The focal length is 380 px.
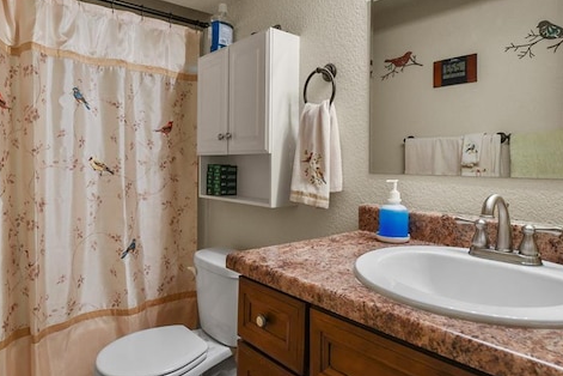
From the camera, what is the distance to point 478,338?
53cm

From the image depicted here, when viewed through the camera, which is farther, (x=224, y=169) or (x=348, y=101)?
(x=224, y=169)

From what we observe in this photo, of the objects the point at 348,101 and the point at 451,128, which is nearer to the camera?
the point at 451,128

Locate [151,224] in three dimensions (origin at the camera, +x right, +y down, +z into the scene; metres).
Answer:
(-0.67, 0.18, 1.92)

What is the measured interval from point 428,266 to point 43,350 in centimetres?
162

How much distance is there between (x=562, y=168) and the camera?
94cm

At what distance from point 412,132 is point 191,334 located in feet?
3.92

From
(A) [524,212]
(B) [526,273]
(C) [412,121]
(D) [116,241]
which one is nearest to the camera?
(B) [526,273]

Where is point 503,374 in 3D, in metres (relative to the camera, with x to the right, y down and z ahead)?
(0.28, 0.23, 0.50)

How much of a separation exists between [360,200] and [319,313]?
0.68 metres

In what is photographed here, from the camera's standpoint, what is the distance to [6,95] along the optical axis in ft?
4.97

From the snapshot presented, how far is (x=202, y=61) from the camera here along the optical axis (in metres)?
1.79

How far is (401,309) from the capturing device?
623 millimetres

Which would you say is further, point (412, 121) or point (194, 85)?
point (194, 85)

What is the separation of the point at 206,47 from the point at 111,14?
52 cm

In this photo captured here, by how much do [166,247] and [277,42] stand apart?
1.19 metres

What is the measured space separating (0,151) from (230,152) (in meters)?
0.93

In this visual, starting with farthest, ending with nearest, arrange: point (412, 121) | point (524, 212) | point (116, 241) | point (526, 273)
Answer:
point (116, 241) → point (412, 121) → point (524, 212) → point (526, 273)

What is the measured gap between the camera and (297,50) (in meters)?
1.53

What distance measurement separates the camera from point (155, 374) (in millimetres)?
1320

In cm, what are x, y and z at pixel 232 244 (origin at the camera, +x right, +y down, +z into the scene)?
(-26, 29, 196)

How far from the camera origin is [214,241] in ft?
6.85

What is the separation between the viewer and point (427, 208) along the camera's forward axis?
46.6 inches
